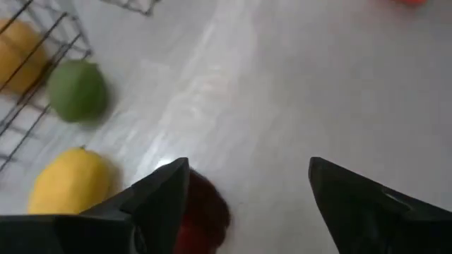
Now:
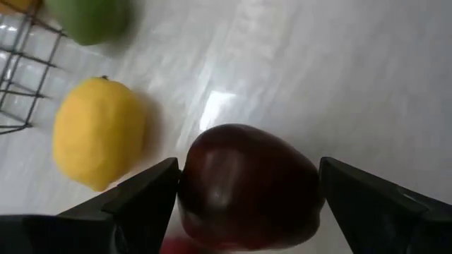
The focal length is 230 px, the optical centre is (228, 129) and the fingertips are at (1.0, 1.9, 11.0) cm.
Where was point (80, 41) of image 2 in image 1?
[64, 119]
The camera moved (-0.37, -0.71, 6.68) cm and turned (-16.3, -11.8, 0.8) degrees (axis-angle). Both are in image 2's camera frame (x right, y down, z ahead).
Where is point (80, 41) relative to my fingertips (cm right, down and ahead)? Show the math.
Same point in image 1: (64, 119)
Lens distortion: small
Without the rotation = (64, 119) rotated by (16.3, 11.8, -0.8) degrees = (121, 58)
Shift in x = 121 - 80 = 41 px
Pixels from centre = 121 - 228 = -107 px
Depth = (focal length * move right - pixels from centre * move ahead) / shift = (230 * (-0.37) - (-107) * 6.68) / 41 = (-85.1 - (-714.76)) / 41 = 629.66 / 41 = 15.4 cm
Right of the camera ~ -10.1 cm
Down from the camera ~ -5.9 cm
Offset = (right, down, depth) - fingertips = (-10.1, -5.9, 15.4) - (1.0, 1.9, 11.0) = (-11.1, -7.8, 4.4) cm
If I closed now, would that point be between the fingertips? no
